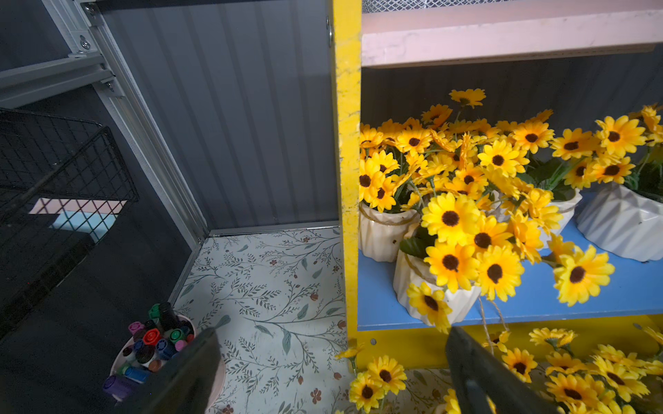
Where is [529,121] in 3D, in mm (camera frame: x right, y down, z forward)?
(231, -94, 271)

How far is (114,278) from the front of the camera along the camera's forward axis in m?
0.391

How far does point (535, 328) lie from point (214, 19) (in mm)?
609

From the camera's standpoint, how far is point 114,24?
376 mm

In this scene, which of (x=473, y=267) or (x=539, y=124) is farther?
(x=539, y=124)

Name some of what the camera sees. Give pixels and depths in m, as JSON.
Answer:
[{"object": "shelves", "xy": [346, 179], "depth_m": 0.150}]

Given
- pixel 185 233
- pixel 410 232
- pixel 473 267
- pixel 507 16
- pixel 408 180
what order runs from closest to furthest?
pixel 507 16
pixel 473 267
pixel 408 180
pixel 410 232
pixel 185 233

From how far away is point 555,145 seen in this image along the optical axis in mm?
253

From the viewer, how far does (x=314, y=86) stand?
43.7cm

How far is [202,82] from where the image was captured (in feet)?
1.403

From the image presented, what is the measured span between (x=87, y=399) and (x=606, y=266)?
23.44 inches

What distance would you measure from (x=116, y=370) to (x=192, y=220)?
361mm

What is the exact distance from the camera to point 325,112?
465 mm

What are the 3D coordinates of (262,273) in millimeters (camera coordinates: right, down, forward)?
(-149, 135, 500)

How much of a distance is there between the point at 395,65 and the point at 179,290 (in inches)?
22.96

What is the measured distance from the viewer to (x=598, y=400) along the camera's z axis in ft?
0.705

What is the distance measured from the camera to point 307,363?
0.369 metres

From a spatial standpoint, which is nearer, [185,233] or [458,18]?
[458,18]
